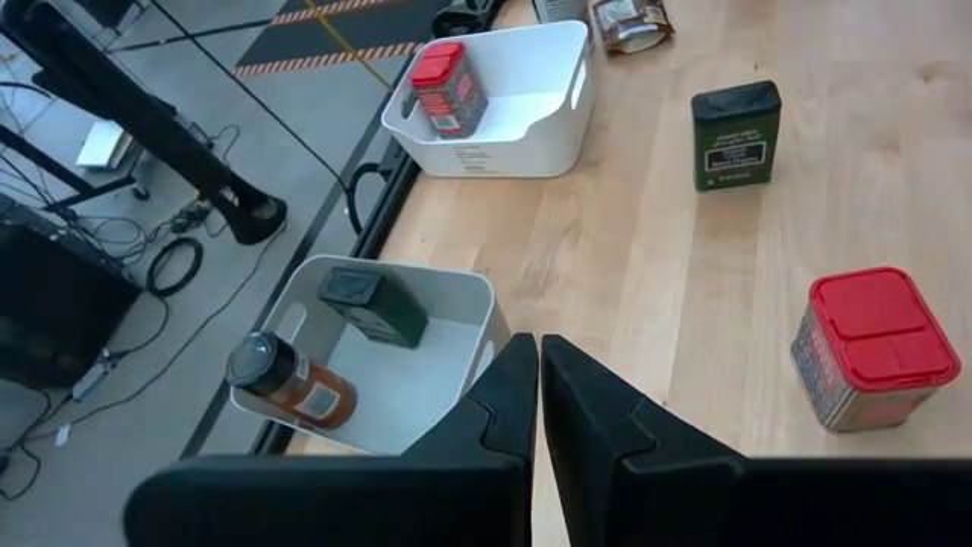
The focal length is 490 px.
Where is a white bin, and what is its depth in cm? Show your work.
Location: (509, 105)
Edge pixels: (487, 34), (487, 177)
Span in the image = 177 - 34 = 143 px
True span ≈ 15.6 cm
Depth = focal length · true span / span in the image = 490 · 15.6 / 143 = 53.5 cm
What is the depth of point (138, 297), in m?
2.092
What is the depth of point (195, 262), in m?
2.072
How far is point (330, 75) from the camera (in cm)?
253.2
